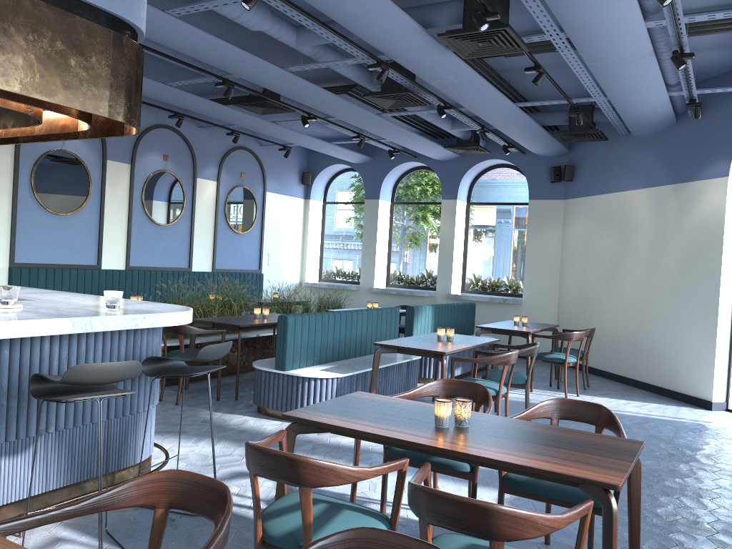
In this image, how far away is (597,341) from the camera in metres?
9.38

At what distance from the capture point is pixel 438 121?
9343mm

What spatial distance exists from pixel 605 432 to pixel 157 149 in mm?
7353

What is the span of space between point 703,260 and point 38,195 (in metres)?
8.19

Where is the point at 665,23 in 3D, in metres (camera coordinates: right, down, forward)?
(2.37, -1.98, 5.01)

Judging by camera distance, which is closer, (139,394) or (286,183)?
(139,394)

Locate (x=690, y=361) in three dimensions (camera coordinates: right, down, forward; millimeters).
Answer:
(3894, 1043, 7616)

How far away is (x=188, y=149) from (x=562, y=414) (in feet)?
27.1

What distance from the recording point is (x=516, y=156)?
1082cm

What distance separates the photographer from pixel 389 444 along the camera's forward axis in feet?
9.07

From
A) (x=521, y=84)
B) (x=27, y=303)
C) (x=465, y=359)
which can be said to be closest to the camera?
(x=27, y=303)

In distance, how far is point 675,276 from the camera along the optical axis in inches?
312

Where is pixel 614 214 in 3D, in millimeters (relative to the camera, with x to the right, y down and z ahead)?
(3586, -872, 9151)

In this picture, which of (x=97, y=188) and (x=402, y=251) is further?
(x=402, y=251)

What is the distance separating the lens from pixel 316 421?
2770 mm

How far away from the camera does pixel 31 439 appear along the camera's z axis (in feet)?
10.7

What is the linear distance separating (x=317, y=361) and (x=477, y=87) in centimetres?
338

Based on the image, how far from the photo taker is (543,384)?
8340 millimetres

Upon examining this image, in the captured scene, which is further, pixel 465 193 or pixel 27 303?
pixel 465 193

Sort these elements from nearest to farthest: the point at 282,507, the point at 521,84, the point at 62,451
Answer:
the point at 282,507, the point at 62,451, the point at 521,84

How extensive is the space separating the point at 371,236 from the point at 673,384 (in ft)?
20.0

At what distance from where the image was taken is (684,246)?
25.6 feet

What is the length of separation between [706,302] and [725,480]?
127 inches
